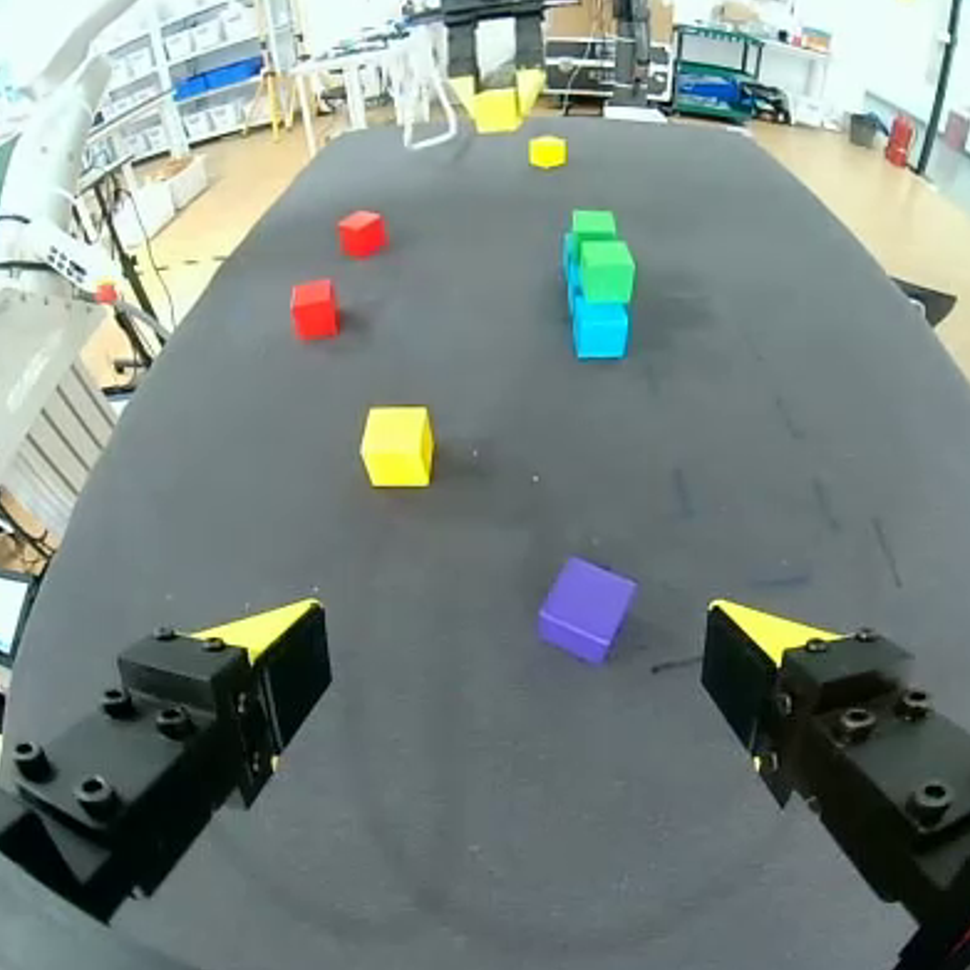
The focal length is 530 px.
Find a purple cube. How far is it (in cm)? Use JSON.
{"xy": [586, 604], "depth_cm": 19.5}
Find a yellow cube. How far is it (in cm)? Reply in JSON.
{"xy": [400, 442], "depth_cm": 25.1}
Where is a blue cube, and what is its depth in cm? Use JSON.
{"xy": [599, 321], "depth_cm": 31.9}
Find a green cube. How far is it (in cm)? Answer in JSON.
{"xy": [604, 259], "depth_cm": 31.1}
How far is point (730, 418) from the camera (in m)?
0.303
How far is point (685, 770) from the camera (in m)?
0.173
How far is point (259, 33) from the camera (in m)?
3.024
